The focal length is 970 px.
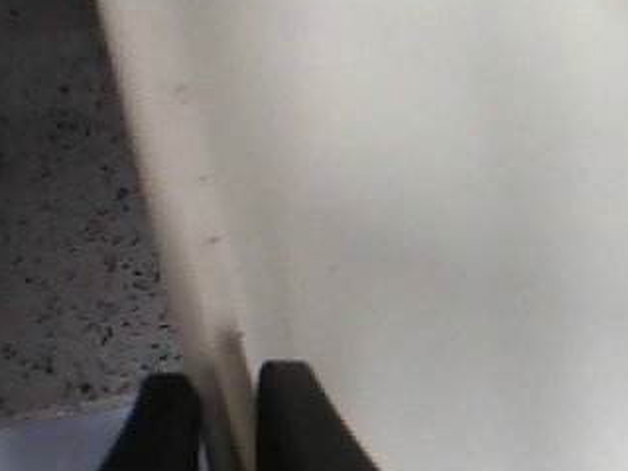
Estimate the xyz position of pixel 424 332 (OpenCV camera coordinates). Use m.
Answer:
(0.015, 0.013, 0.135)

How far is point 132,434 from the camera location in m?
0.097

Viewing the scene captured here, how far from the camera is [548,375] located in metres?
0.137

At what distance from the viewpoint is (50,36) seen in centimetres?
22.1

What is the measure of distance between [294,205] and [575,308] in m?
0.041

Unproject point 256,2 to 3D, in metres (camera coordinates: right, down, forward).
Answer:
(-0.008, -0.031, 0.128)

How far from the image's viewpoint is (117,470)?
90mm

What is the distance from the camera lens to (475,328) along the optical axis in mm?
135

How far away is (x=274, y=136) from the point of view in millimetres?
130

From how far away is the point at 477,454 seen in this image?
0.137m

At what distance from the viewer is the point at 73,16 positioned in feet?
0.728

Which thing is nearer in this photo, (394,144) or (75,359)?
(394,144)

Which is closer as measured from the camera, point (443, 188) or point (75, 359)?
point (443, 188)

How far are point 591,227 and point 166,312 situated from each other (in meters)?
0.116

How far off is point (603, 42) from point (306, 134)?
0.139ft

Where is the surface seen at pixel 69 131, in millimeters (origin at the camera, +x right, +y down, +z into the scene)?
(-57, -24, 222)

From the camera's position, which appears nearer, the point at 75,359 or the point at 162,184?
the point at 162,184

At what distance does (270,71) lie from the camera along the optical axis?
12.9cm

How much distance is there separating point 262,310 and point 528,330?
1.42 inches

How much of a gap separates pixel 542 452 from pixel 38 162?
0.440 feet

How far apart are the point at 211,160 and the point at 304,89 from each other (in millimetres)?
16
